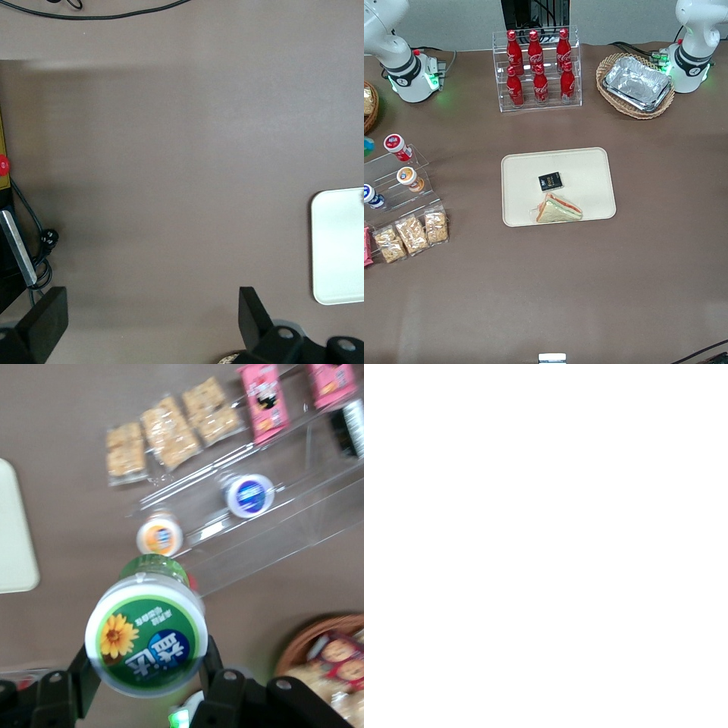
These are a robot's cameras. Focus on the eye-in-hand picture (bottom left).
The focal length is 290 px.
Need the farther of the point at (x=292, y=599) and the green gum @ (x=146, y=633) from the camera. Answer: the point at (x=292, y=599)
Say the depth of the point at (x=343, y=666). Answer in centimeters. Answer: 55.4 cm
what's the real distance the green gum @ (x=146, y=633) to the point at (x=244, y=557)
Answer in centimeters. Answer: 47.6 cm
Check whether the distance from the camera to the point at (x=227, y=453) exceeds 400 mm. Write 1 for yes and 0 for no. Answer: 1
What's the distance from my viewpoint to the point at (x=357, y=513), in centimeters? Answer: 56.6 cm
